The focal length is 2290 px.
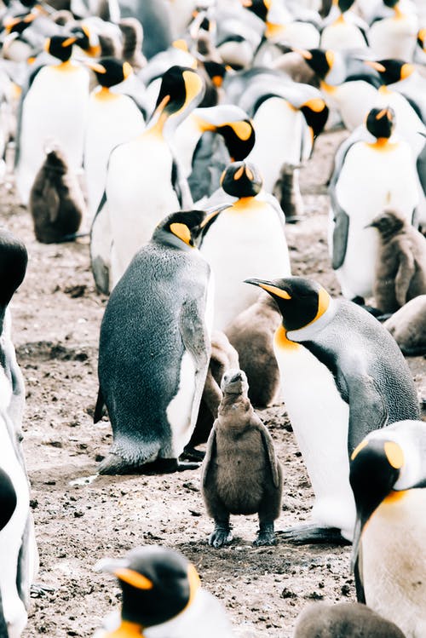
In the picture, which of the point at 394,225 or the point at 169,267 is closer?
the point at 169,267

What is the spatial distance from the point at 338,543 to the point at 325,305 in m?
0.92

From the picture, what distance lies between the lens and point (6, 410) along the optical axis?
25.2 feet

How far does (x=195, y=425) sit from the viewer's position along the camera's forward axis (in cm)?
1080

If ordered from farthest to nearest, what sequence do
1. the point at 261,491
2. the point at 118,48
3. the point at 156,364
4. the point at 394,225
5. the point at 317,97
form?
the point at 118,48
the point at 317,97
the point at 394,225
the point at 156,364
the point at 261,491

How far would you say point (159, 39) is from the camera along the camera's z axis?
1116 inches

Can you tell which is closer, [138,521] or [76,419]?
[138,521]

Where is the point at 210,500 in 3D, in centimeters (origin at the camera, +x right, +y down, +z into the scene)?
(-1, 68, 863)

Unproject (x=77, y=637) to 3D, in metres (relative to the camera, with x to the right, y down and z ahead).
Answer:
(-0.43, 1.02, 7.33)

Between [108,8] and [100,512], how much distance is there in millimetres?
20591

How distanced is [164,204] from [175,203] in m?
0.10

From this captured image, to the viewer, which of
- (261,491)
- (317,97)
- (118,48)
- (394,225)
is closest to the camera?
(261,491)

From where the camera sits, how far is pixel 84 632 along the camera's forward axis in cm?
737

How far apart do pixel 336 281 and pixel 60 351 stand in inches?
119

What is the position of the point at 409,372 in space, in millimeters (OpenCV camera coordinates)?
(788, 215, 9195)

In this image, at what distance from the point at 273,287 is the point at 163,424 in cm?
162

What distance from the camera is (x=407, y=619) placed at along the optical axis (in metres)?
7.07

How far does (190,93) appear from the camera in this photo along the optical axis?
14.6m

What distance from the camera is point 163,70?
70.6ft

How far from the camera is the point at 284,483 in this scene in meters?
9.90

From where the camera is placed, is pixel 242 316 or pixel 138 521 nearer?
pixel 138 521

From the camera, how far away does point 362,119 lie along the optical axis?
20938 mm

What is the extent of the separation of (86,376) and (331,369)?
408cm
